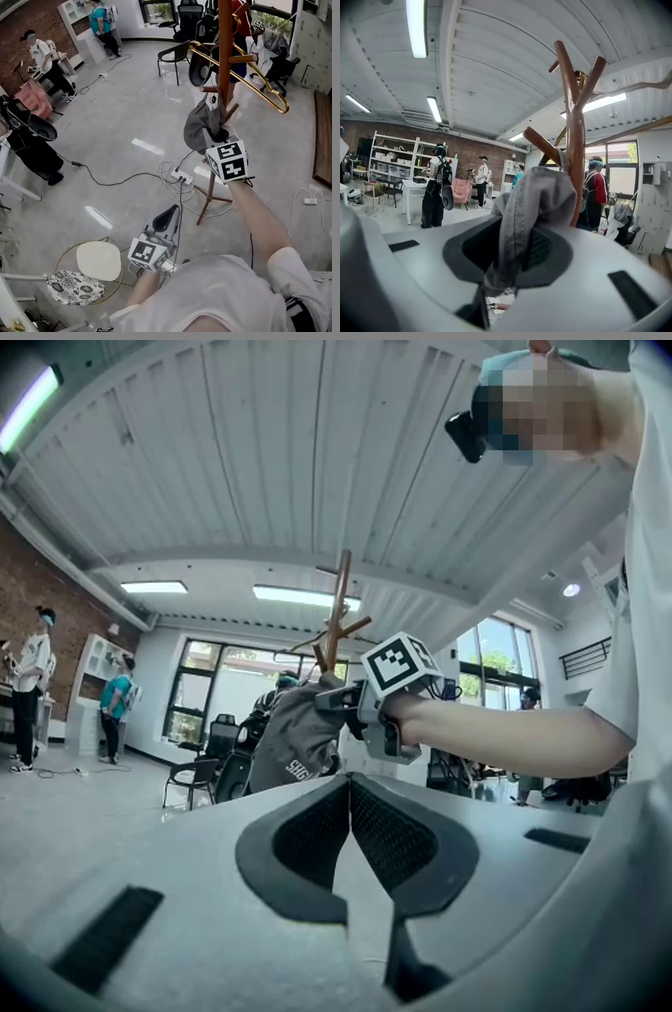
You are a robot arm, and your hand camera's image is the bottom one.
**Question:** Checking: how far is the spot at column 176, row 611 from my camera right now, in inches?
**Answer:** Estimated at 132.9 in.

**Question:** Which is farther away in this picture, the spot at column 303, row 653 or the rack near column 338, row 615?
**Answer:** The farther one is the spot at column 303, row 653.

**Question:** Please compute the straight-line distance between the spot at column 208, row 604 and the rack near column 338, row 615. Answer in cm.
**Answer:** They're about 359.7 cm apart.

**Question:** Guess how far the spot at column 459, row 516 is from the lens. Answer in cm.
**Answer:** 125.7 cm or so.

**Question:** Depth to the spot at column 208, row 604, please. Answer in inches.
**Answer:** I'd estimate 120.9 in.

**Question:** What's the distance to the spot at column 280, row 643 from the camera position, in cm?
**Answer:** About 370.7 cm from the camera.

